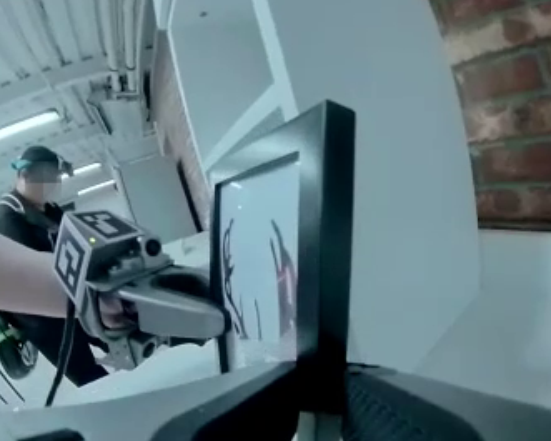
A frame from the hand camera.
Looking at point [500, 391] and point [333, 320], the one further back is point [500, 391].
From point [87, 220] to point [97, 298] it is 84mm.
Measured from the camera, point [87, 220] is 234mm away.
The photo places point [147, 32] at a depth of 1944mm.
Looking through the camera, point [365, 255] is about 156mm away.
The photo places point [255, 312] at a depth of 145mm.
